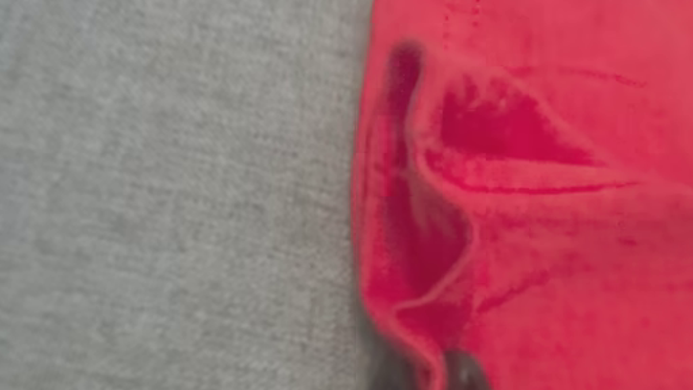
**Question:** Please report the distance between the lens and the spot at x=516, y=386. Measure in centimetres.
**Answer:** It's 9cm away.

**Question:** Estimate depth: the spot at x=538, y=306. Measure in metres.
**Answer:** Estimated at 0.09m.

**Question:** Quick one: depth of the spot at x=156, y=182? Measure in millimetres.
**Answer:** Looks like 102mm.

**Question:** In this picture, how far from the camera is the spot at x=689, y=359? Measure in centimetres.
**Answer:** 9cm, roughly.

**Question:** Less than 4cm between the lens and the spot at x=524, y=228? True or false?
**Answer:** False.

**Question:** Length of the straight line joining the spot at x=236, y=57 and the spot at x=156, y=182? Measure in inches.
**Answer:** roughly 1in

